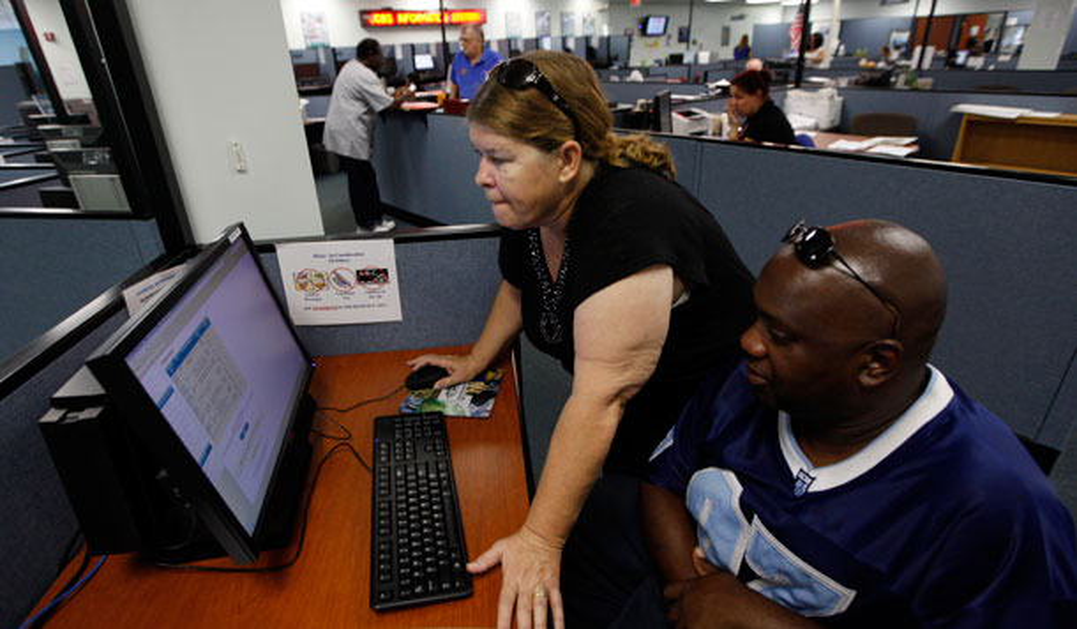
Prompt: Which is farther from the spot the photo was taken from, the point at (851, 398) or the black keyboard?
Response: black keyboard

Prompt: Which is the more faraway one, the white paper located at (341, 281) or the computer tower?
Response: white paper

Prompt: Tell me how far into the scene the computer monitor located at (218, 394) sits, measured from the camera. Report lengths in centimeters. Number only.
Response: 93.2

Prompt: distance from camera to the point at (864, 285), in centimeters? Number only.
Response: 85.5

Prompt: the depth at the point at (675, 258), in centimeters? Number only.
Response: 104.5

